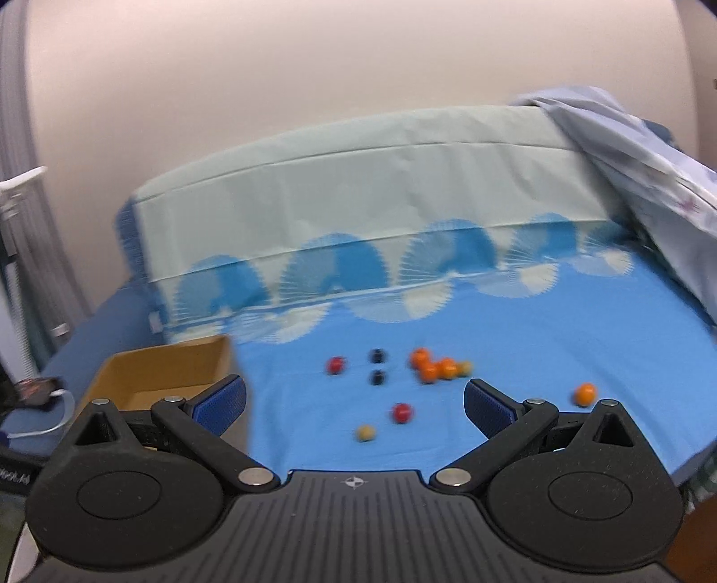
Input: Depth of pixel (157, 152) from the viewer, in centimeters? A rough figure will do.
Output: 80 cm
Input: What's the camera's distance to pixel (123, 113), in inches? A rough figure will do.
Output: 28 in
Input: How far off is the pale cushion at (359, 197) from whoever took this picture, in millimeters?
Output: 762 mm
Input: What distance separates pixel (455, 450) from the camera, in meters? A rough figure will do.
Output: 0.42 m
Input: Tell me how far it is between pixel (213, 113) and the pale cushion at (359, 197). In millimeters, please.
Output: 495 mm
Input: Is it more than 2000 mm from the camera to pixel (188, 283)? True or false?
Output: False
